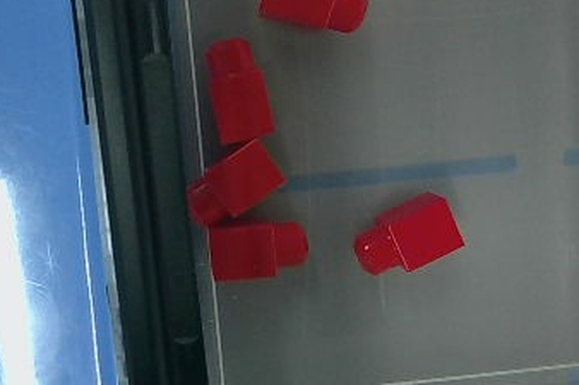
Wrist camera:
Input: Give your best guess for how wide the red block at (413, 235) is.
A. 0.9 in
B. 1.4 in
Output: B
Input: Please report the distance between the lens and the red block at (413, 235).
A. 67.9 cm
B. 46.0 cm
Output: B
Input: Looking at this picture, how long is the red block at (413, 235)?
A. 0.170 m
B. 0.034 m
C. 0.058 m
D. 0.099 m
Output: C
